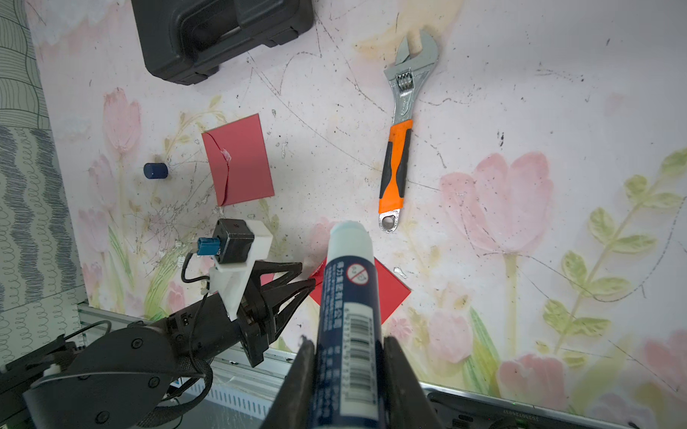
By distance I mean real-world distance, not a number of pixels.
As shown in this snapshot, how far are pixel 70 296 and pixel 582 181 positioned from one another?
0.98 meters

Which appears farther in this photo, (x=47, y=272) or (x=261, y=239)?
(x=47, y=272)

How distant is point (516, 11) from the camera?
0.23 metres

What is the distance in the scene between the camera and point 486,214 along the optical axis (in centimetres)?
27.0

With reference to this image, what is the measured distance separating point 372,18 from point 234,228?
0.26m

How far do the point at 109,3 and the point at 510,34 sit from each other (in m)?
0.62

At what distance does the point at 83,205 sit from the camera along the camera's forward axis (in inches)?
21.86

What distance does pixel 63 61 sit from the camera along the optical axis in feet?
1.64

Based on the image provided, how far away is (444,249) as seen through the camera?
0.957 ft

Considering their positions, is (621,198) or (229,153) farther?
(229,153)

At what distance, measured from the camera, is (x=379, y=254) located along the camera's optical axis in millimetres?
322

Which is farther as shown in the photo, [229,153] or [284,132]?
[229,153]

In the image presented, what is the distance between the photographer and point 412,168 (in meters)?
0.29

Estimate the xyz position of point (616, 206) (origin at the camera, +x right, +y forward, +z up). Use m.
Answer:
(0.249, 0.230, 0.007)

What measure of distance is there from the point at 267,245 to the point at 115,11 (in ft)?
1.64

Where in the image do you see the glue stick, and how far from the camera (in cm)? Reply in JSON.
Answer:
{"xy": [348, 293], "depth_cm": 9.9}

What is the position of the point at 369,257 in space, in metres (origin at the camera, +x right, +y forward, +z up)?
(0.012, 0.116, -0.018)

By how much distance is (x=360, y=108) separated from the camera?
0.986 feet
